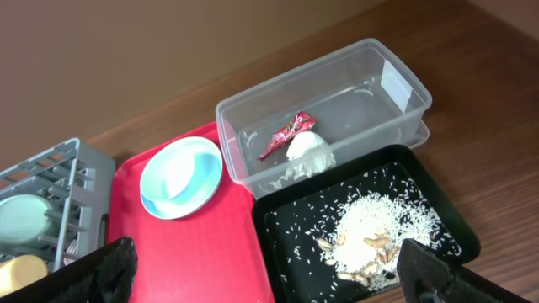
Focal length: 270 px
Prompt: In gripper terms, how much left/right and up/down until the tool tip points at the red tray at pixel <200, 261>? [millimetres]
Response: left: 113 mm, down: 288 mm

Prompt: Does the end effector need a leftward or rightward shift to align with the black tray at pixel <352, 178>?
Response: right

Prompt: Approach-axis distance from fingertips to the black tray at pixel <352, 178>, please. [millimetres]
Response: 327 mm

